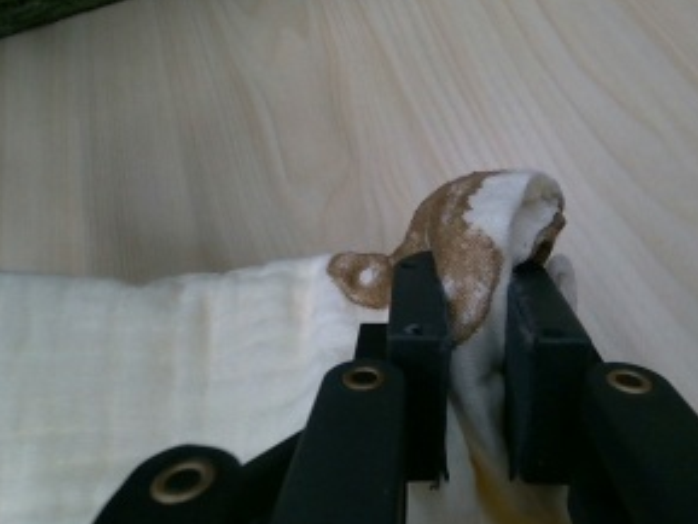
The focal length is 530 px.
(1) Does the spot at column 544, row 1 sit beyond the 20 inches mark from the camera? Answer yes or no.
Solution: No
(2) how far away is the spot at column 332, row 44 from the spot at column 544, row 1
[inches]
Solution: Approximately 4.1 inches
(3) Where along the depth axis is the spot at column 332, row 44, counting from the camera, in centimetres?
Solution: Approximately 25.3 centimetres
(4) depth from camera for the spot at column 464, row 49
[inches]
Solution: Approximately 9.2 inches
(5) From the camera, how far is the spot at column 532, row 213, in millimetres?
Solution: Approximately 93 millimetres
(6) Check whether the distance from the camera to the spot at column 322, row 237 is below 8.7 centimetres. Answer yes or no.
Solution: No
